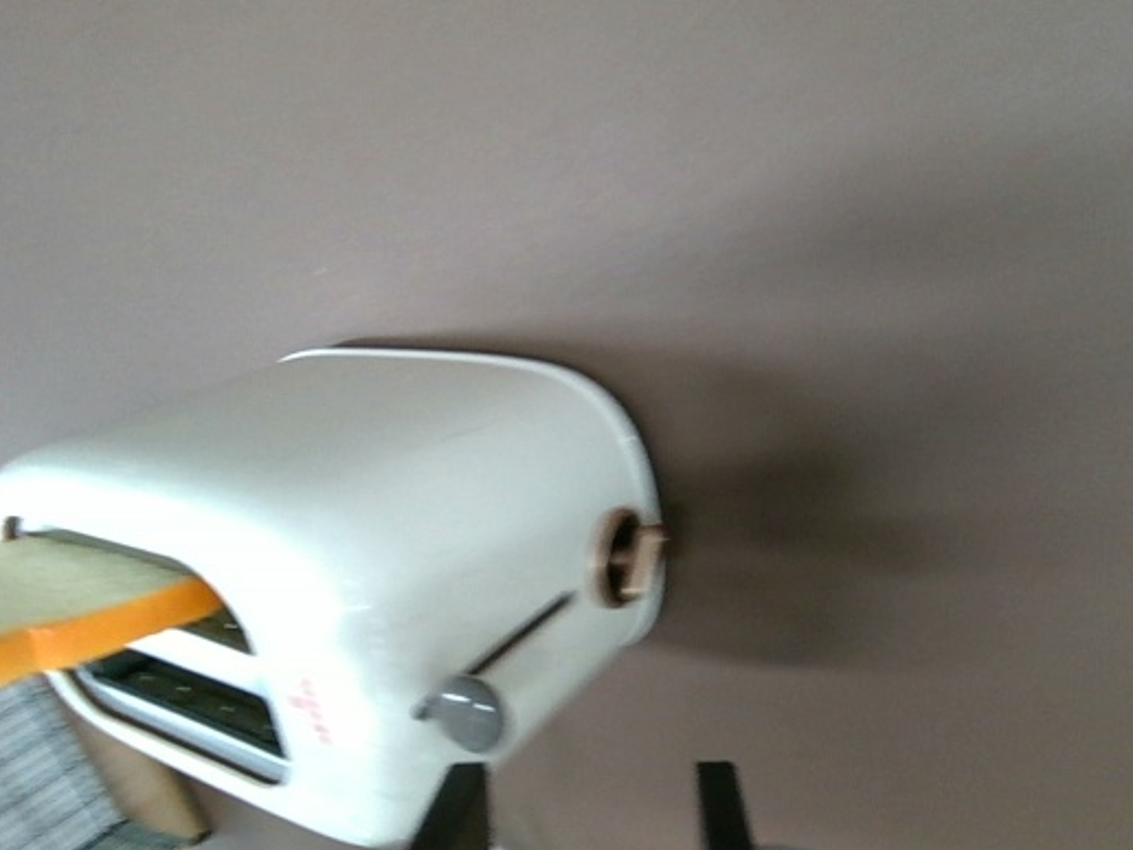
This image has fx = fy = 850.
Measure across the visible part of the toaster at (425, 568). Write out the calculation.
True span: about 26.6 cm
Endpoints: (69, 702), (655, 483)
Span in the image = sqrt((655 - 69)^2 + (702 - 483)^2) = 626 px
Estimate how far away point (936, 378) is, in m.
0.279
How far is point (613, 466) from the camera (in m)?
0.323
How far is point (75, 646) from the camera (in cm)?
23.4
